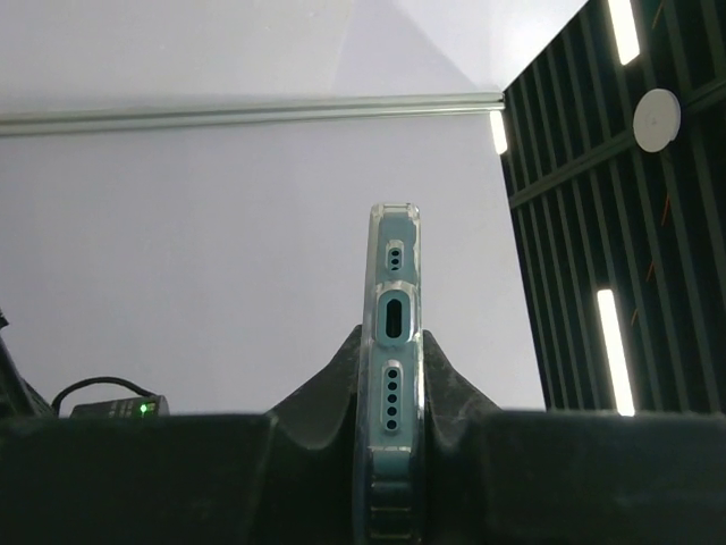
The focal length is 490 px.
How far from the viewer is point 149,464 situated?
0.108 ft

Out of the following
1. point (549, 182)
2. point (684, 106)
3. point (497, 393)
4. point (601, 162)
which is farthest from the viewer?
point (549, 182)

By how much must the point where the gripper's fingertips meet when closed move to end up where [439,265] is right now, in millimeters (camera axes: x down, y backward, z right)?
(-33, -788, 142)

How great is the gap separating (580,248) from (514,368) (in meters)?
1.865

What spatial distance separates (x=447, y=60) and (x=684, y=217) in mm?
1505

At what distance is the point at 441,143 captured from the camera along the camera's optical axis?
3.166 ft

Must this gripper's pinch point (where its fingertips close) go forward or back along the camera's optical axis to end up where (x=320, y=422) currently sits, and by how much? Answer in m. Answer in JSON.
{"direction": "back", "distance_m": 0.074}

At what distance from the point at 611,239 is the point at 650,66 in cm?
77.4

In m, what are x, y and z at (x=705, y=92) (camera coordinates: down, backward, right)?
(-0.643, -1.654, 1.223)

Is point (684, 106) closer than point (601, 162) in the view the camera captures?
Yes

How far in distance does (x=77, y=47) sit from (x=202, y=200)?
0.285m

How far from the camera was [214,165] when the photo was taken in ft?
2.883

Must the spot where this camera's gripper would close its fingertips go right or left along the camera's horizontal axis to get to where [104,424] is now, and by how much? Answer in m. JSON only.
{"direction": "left", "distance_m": 0.026}

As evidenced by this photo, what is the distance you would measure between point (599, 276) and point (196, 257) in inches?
84.48

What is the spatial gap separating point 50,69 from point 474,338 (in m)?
0.799

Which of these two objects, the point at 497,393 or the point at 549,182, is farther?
the point at 549,182

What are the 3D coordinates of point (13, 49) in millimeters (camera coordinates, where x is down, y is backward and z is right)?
(-282, -648, -441)

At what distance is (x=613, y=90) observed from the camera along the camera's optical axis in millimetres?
2143

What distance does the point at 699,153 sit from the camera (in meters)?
1.714

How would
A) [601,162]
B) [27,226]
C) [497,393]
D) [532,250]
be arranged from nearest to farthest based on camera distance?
[27,226] → [497,393] → [601,162] → [532,250]

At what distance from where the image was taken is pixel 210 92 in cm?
82.1

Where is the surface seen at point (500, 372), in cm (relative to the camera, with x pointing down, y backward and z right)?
(19.6, -93.6, 26.9)

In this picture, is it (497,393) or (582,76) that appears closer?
(497,393)

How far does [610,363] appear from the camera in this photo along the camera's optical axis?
238.8 cm

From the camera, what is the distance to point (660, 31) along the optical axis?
6.175ft

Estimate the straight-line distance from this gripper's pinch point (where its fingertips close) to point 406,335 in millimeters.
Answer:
64

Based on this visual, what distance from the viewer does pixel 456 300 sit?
93.6cm
